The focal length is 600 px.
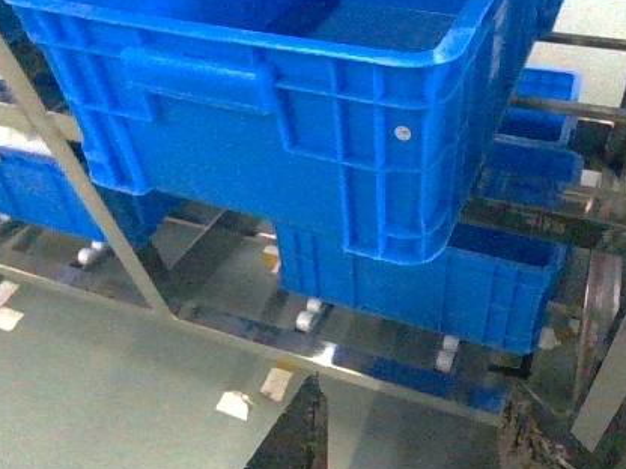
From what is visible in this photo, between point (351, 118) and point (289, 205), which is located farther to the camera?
point (289, 205)

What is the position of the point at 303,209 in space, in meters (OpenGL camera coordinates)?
(-0.007, 0.018, -0.451)

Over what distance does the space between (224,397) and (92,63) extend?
0.851m

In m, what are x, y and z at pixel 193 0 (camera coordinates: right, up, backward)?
(-0.116, 0.228, -0.608)

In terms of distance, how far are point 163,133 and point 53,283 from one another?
0.726 metres

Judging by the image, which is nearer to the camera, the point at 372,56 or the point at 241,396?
the point at 372,56

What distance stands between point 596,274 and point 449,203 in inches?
26.35

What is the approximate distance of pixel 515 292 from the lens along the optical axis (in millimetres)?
788

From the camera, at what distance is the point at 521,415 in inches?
3.24

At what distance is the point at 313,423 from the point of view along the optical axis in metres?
0.082

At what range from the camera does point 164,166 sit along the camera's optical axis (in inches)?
19.13

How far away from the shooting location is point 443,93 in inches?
13.83

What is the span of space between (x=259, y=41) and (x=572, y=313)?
0.825 metres

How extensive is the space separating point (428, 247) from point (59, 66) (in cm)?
30.6

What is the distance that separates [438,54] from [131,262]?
66.8 cm

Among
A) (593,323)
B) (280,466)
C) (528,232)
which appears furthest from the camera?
(593,323)

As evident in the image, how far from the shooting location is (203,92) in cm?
38.8

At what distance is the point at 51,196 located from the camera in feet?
3.582

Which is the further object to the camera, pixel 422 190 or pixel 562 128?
pixel 562 128

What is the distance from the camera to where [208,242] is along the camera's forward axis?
1053mm

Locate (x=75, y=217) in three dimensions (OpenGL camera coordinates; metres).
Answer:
(-0.419, 0.029, -1.103)

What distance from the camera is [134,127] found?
470mm

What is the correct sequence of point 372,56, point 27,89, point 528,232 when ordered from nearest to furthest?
1. point 372,56
2. point 528,232
3. point 27,89
